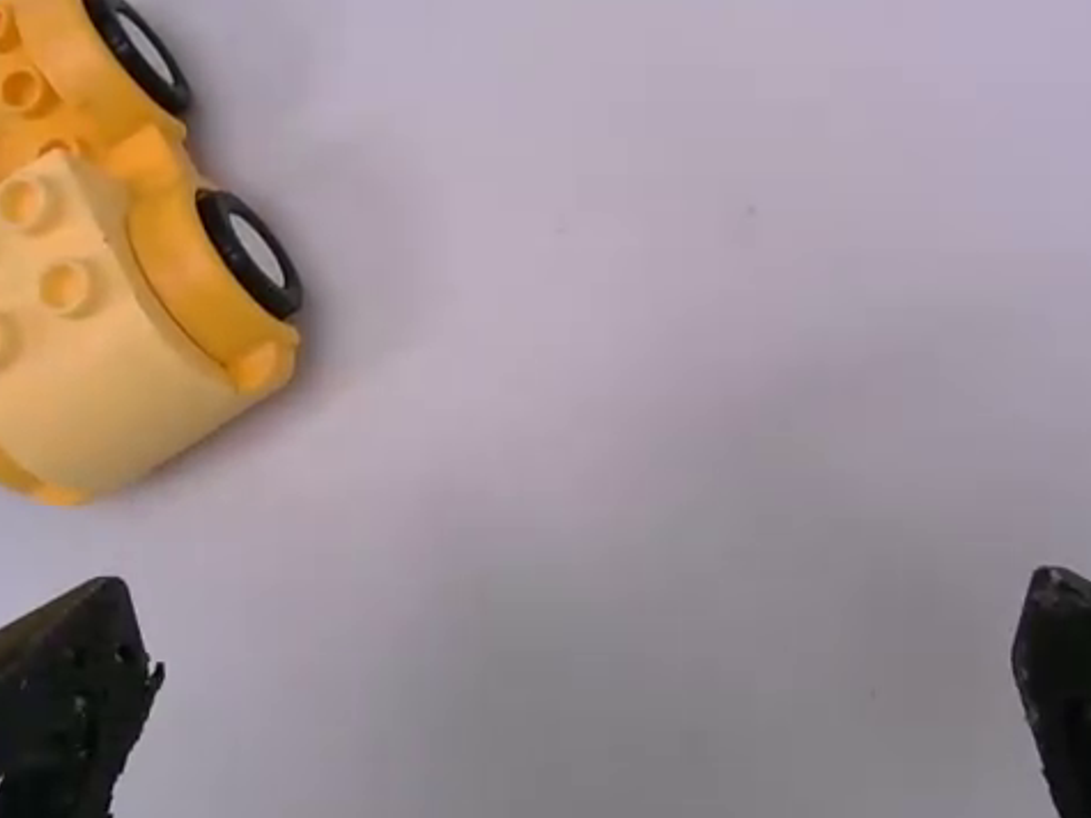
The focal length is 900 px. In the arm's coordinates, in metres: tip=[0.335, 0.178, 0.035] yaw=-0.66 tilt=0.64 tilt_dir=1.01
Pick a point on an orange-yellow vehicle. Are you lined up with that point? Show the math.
Orange-yellow vehicle: at (109, 297)
Spot straight below the gripper: (615, 558)
Error right in the image ≈ -0.077 m
Error up in the image ≈ 0.043 m
Image right, in the arm's axes = (cos(yaw), sin(yaw)) = (cos(-0.66), sin(-0.66)) = (0.790, -0.613)
Image up, in the arm's axes = (-sin(yaw), cos(yaw)) = (0.613, 0.790)
Move = error right · image right + error up · image up = -0.077 · (0.790, -0.613) + 0.043 · (0.613, 0.790) = (-0.034, 0.081) m
Goal = tip + move = (0.335, 0.178) + (-0.034, 0.081) = (0.301, 0.259) m
Distance to move = √((-0.034)² + 0.081²) = 0.088 m
Lined up (within 0.02 m)? 0.088 ≥ 0.02, so no
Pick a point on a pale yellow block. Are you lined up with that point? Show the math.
Pale yellow block: at (83, 382)
Spot straight below the gripper: (615, 558)
Error right in the image ≈ -0.082 m
Error up in the image ≈ 0.030 m
Image right, in the arm's axes = (cos(yaw), sin(yaw)) = (cos(-0.66), sin(-0.66)) = (0.790, -0.613)
Image up, in the arm's axes = (-sin(yaw), cos(yaw)) = (0.613, 0.790)
Move = error right · image right + error up · image up = -0.082 · (0.790, -0.613) + 0.030 · (0.613, 0.790) = (-0.046, 0.074) m
Goal = tip + move = (0.335, 0.178) + (-0.046, 0.074) = (0.289, 0.252) m
Distance to move = √((-0.046)² + 0.074²) = 0.087 m
Lined up (within 0.02 m)? 0.087 ≥ 0.02, so no
